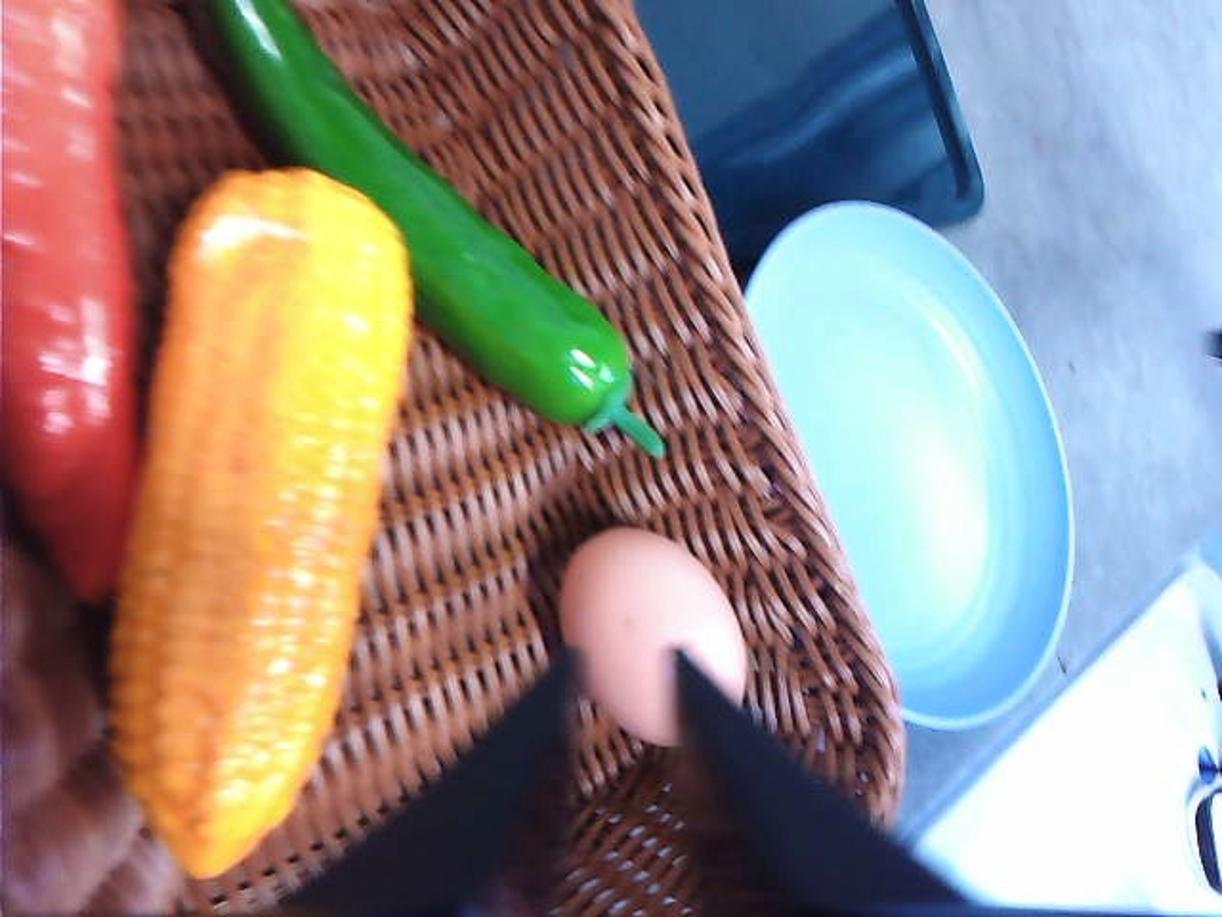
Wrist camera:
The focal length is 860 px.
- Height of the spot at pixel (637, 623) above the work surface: 0.038 m.
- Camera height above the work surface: 0.212 m.
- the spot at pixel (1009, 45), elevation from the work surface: 0.000 m.
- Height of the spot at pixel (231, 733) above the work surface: 0.035 m.
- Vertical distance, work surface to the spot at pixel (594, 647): 0.028 m.
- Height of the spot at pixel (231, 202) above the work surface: 0.039 m.
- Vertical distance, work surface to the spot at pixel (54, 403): 0.024 m.
